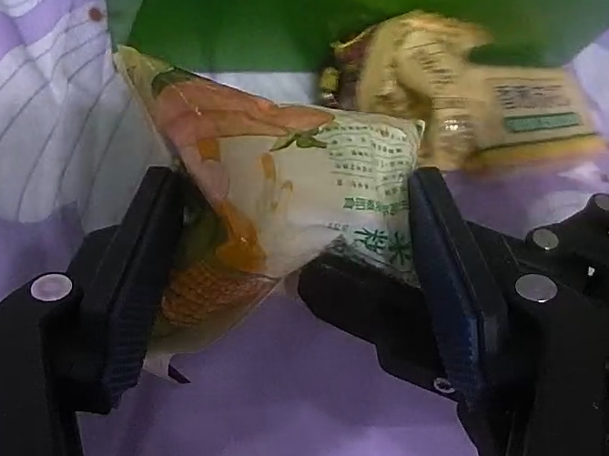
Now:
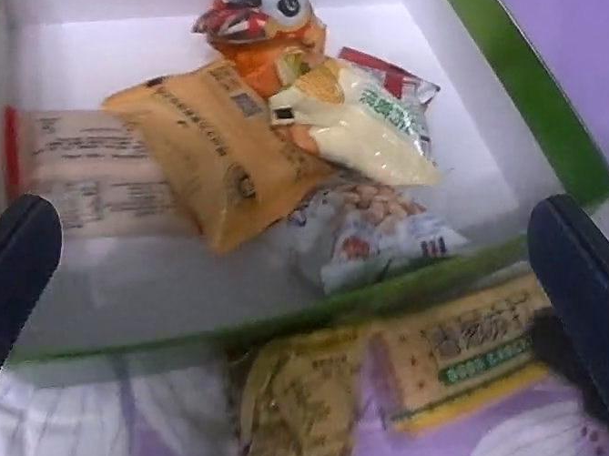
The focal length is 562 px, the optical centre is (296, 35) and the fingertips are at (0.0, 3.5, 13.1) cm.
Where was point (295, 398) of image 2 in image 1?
[422, 64]
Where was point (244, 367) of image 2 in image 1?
[361, 43]
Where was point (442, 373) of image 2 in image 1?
[505, 121]
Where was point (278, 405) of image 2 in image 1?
[402, 73]
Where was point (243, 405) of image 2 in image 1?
[364, 76]
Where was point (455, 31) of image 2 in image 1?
out of view
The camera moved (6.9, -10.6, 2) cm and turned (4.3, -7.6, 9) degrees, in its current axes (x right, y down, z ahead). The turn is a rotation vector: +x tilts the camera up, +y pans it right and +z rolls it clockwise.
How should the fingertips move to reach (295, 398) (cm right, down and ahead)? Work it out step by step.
Same point in image 1: (422, 64)
Lens distortion: too large to triangulate
Estimated depth ≈ 15.9 cm
Right of the camera ≈ 0.0 cm
Down from the camera ≈ 12.1 cm
From the fingertips = (right, down, depth) - fingertips = (0.0, 12.1, 15.9) - (0.0, 3.5, 13.1) = (0.0, 8.6, 2.8) cm
Is that point where the fingertips would close? no
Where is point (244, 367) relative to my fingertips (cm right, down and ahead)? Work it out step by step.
Same point in image 1: (361, 43)
Lens distortion: too large to triangulate
Estimated depth ≈ 17.4 cm
Right of the camera ≈ -1.8 cm
Down from the camera ≈ 11.8 cm
From the fingertips = (right, down, depth) - fingertips = (-1.8, 11.8, 17.4) - (0.0, 3.5, 13.1) = (-1.8, 8.3, 4.3) cm
Is that point where the fingertips would close? no
